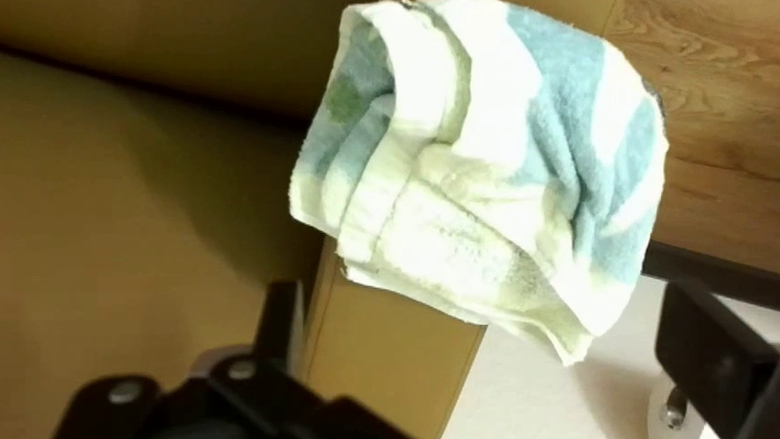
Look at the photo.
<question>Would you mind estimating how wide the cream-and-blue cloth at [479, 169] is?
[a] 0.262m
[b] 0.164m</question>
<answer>b</answer>
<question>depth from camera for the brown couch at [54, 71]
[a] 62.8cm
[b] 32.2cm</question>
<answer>a</answer>
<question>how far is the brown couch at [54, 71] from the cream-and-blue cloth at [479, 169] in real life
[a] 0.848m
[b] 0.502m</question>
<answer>b</answer>
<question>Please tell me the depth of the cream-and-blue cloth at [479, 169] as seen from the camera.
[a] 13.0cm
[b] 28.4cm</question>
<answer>b</answer>
